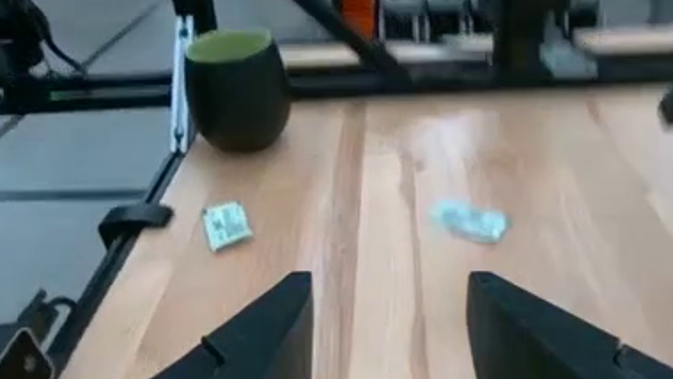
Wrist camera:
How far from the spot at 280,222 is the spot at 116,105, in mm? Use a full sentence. Going straight from the spot at 116,105 to the spot at 280,222 covers 339 millimeters.
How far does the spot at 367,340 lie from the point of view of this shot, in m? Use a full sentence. Along the camera's viewing axis, the spot at 367,340 is 0.362 meters out.
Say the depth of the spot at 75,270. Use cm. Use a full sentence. Relative to the camera, the spot at 75,270 sits at a depth of 176.0 centimeters.
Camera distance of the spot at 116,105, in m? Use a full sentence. The spot at 116,105 appears at a camera distance of 0.698 meters.
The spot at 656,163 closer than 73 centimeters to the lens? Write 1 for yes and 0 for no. 1
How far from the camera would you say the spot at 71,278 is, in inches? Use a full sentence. The depth of the spot at 71,278 is 67.5 inches.
